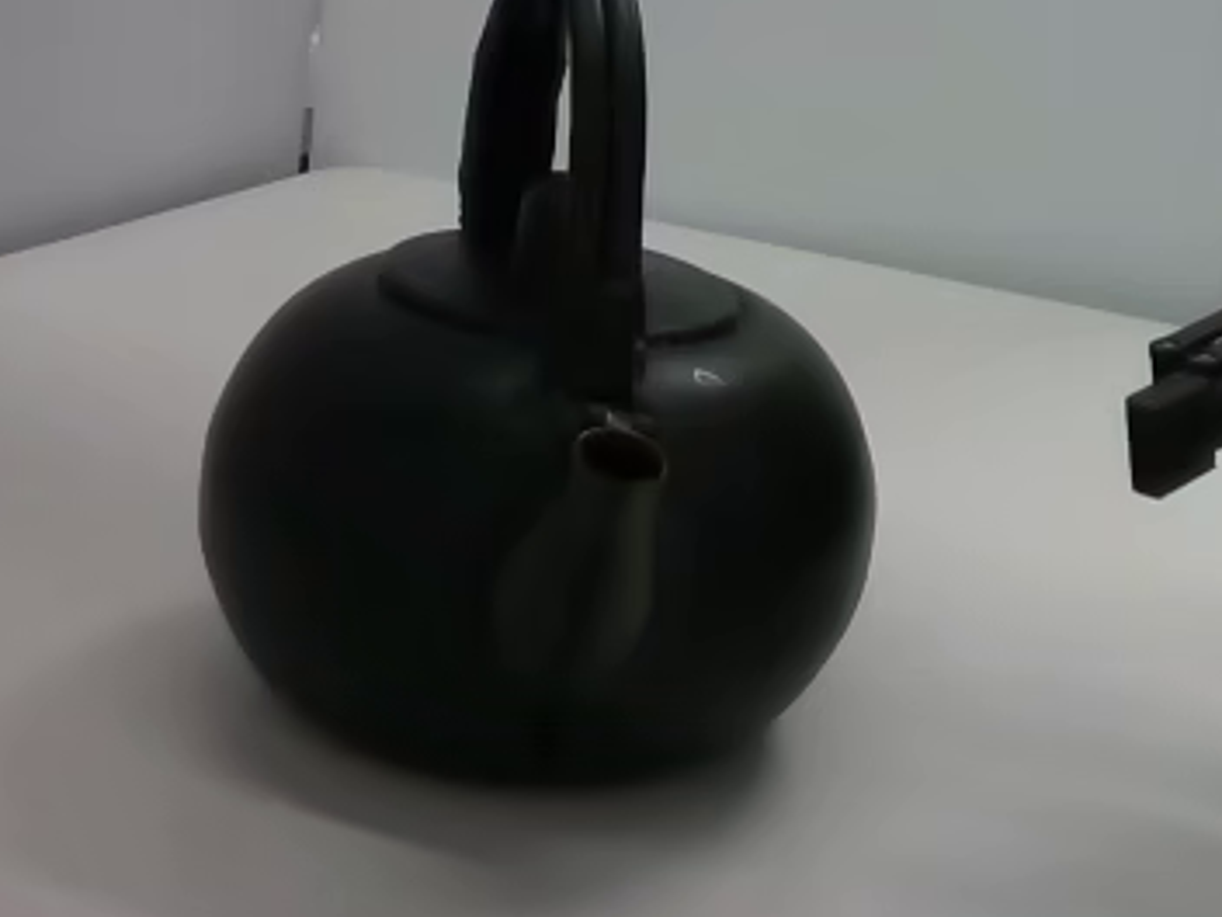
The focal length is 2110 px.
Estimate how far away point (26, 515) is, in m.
0.50
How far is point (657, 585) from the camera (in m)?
0.36
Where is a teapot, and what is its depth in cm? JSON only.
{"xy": [543, 491], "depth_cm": 35.9}
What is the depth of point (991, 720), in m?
0.45
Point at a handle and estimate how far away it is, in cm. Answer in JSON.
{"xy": [595, 22], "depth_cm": 37.6}
